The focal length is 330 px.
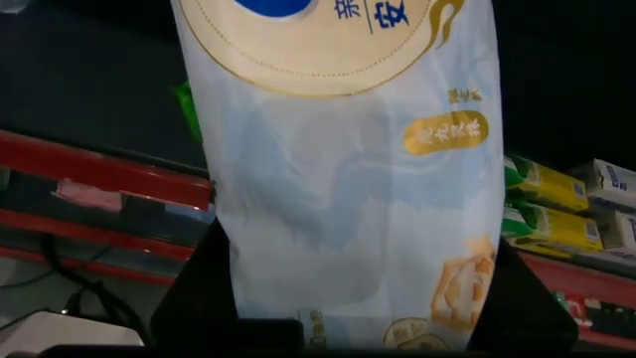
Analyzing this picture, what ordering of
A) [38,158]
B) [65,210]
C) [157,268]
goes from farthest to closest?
[157,268] > [65,210] > [38,158]

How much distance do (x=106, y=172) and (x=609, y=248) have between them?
1.704ft

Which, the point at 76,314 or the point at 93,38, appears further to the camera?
the point at 76,314

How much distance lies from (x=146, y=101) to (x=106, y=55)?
66 millimetres

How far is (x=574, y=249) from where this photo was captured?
34.7 centimetres

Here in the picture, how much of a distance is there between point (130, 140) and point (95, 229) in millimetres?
448

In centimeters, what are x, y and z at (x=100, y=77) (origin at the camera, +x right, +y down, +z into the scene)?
(-20.9, -10.0, 32.3)

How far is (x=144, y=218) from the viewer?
26.37 inches

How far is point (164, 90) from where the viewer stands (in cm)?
33.3

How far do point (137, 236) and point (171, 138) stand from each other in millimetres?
434

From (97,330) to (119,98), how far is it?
29.23 inches

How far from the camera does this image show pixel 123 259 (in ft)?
3.25

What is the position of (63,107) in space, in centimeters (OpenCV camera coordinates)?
(-23.3, -6.6, 30.6)

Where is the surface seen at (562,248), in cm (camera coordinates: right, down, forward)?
(26.9, 7.5, 34.7)

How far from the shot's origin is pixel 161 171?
1.008 feet

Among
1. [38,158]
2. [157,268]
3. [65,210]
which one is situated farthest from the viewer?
[157,268]

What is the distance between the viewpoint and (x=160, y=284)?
1046 mm

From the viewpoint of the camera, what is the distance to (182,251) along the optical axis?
684 millimetres

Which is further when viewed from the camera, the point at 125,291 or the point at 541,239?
the point at 125,291

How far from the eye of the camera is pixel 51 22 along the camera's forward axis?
0.33 m

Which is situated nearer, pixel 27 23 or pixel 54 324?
pixel 27 23

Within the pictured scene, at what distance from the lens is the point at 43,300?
1.00m

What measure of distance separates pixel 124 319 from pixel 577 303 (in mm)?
1265
